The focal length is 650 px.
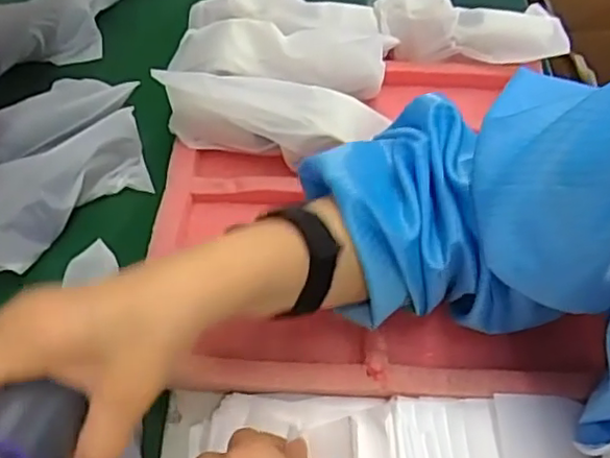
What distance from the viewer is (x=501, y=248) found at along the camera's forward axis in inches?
14.08

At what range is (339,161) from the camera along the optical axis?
1.377 feet

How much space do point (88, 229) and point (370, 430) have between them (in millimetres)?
312

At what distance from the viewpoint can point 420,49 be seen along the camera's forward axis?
633 mm

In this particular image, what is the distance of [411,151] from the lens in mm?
407

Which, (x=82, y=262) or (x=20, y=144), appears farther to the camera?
(x=20, y=144)

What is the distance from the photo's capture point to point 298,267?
1.177 feet

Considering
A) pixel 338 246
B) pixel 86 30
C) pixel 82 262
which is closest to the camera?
pixel 338 246

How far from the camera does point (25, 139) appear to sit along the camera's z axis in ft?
1.824

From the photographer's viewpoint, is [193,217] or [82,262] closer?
[82,262]

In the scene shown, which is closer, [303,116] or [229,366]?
[229,366]

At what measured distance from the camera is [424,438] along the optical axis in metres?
0.395

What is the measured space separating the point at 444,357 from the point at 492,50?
1.051 ft

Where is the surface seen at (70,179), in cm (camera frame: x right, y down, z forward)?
(-18.8, -3.9, 52.5)

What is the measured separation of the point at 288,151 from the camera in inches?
20.99

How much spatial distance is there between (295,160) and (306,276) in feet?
0.617

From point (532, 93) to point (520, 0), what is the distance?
1.946ft

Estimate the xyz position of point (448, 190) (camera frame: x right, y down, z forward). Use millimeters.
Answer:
(86, -23, 391)

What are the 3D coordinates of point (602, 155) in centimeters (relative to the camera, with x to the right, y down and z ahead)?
(14.3, -3.5, 31.5)

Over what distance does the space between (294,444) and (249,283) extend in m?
0.118

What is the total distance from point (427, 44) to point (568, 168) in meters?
0.336

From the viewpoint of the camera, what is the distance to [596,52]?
1.514 metres

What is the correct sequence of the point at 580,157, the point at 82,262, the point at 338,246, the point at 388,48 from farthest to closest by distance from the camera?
the point at 388,48 → the point at 82,262 → the point at 338,246 → the point at 580,157
